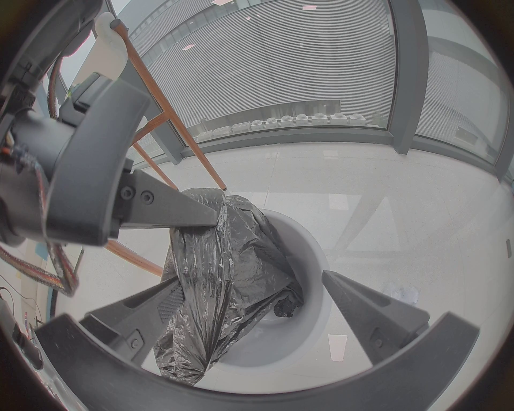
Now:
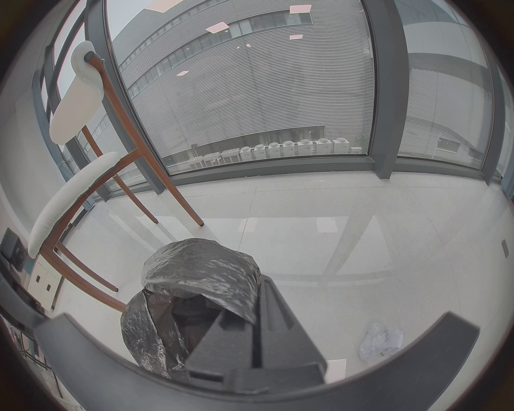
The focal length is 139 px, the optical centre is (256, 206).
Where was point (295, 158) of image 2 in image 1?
[313, 127]
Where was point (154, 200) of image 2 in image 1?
[171, 171]
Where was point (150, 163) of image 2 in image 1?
[177, 126]
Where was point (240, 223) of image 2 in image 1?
[263, 186]
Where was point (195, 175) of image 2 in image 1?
[213, 144]
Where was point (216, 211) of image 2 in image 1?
[238, 176]
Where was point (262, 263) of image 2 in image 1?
hidden
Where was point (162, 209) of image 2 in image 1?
[181, 178]
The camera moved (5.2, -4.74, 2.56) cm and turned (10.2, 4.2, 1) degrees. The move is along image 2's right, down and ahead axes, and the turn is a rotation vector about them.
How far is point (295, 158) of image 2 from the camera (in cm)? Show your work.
Match in image 1: (313, 127)
Lens distortion: too large to triangulate
Depth ≈ 75.4 cm
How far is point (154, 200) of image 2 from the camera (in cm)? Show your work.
Match in image 1: (171, 171)
Lens distortion: too large to triangulate
Depth ≈ 91.1 cm
